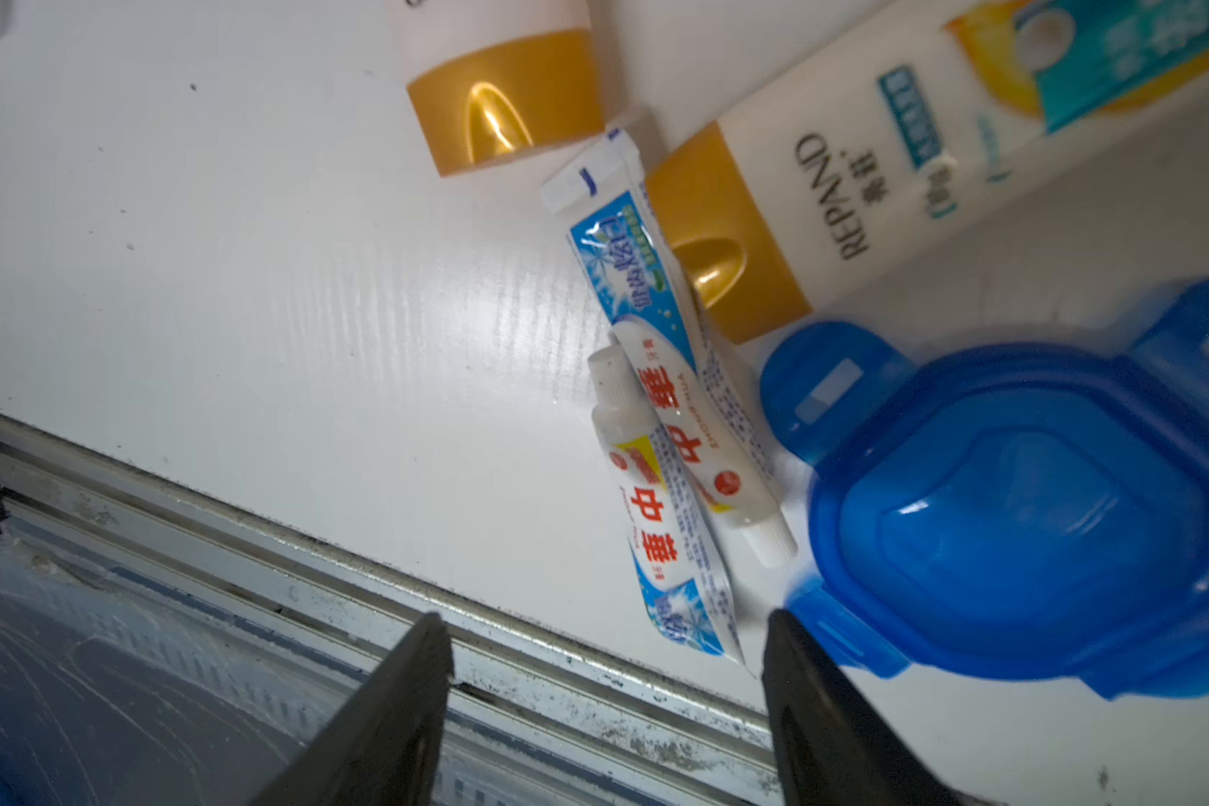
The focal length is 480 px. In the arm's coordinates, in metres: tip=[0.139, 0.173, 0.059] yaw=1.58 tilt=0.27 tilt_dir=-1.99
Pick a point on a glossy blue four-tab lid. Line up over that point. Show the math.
Glossy blue four-tab lid: pixel (1031, 512)
Where the gripper would land: (638, 505)
Offset right in the picture ≈ 0.093 m
Offset up in the picture ≈ 0.010 m
Picture right, in the arm's axes = (cos(yaw), sin(yaw)) = (cos(1.58), sin(1.58)) = (-0.009, 1.000)
Picture up, in the arm's axes = (-sin(yaw), cos(yaw)) = (-1.000, -0.009)
Move = offset right × picture right + offset up × picture up = 0.093 × (-0.009, 1.000) + 0.010 × (-1.000, -0.009) = (-0.011, 0.093) m
Goal = tip + move = (0.139, 0.173) + (-0.011, 0.093) = (0.128, 0.266) m
Distance to move = √((-0.011)² + 0.093²) = 0.094 m
Lined up before moving (within 0.02 m)? 0.094 ≥ 0.02, so no
